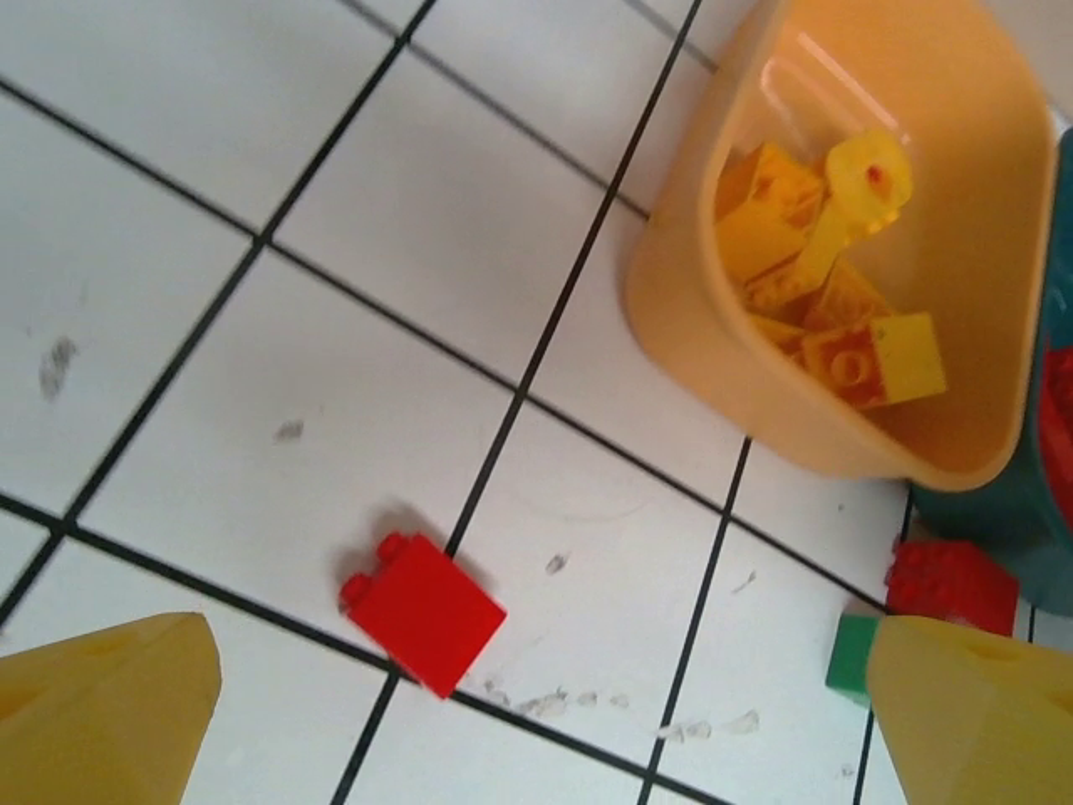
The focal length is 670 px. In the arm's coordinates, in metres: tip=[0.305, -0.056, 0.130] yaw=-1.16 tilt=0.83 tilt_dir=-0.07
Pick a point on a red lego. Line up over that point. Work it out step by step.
Red lego: at (419, 607)
Spot straight below the gripper: (365, 611)
Offset right in the image ≈ 0.016 m
Offset up in the image ≈ 0.001 m
Image right, in the arm's axes = (cos(yaw), sin(yaw)) = (cos(-1.16), sin(-1.16)) = (0.399, -0.917)
Image up, in the arm's axes = (-sin(yaw), cos(yaw)) = (0.917, 0.399)
Move = offset right · image right + offset up · image up = 0.016 · (0.399, -0.917) + 0.001 · (0.917, 0.399) = (0.007, -0.014) m
Target = tip + move = (0.305, -0.056) + (0.007, -0.014) = (0.312, -0.070) m
Distance to move = √(0.007² + (-0.014)²) = 0.016 m
Lined up before moving (within 0.02 m)? 0.016 < 0.02, so yes
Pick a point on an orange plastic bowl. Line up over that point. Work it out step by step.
Orange plastic bowl: at (813, 74)
Spot straight below the gripper: (365, 611)
Offset right in the image ≈ 0.214 m
Offset up in the image ≈ 0.263 m
Image right, in the arm's axes = (cos(yaw), sin(yaw)) = (cos(-1.16), sin(-1.16)) = (0.399, -0.917)
Image up, in the arm's axes = (-sin(yaw), cos(yaw)) = (0.917, 0.399)
Move = offset right · image right + offset up · image up = 0.214 · (0.399, -0.917) + 0.263 · (0.917, 0.399) = (0.327, -0.091) m
Target = tip + move = (0.305, -0.056) + (0.327, -0.091) = (0.632, -0.147) m
Distance to move = √(0.327² + (-0.091)²) = 0.339 m
Lined up before moving (within 0.02 m)? 0.339 ≥ 0.02, so no
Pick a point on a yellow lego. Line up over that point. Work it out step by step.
Yellow lego: at (768, 197)
Spot straight below the gripper: (365, 611)
Offset right in the image ≈ 0.137 m
Offset up in the image ≈ 0.153 m
Image right, in the arm's axes = (cos(yaw), sin(yaw)) = (cos(-1.16), sin(-1.16)) = (0.399, -0.917)
Image up, in the arm's axes = (-sin(yaw), cos(yaw)) = (0.917, 0.399)
Move = offset right · image right + offset up · image up = 0.137 · (0.399, -0.917) + 0.153 · (0.917, 0.399) = (0.195, -0.065) m
Target = tip + move = (0.305, -0.056) + (0.195, -0.065) = (0.500, -0.121) m
Distance to move = √(0.195² + (-0.065)²) = 0.206 m
Lined up before moving (within 0.02 m)? 0.206 ≥ 0.02, so no
